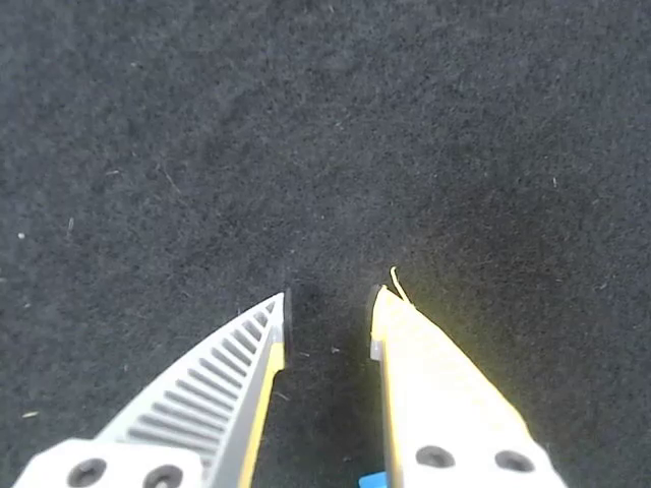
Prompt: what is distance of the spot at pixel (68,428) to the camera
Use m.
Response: 0.123

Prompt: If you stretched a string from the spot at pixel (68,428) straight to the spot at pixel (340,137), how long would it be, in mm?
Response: 107

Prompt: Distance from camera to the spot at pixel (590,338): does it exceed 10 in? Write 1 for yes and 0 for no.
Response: 0

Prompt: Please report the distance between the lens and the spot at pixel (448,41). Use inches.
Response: 5.1

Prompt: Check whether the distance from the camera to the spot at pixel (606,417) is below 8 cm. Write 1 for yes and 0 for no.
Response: 0

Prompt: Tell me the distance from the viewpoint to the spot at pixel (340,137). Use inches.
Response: 5.0

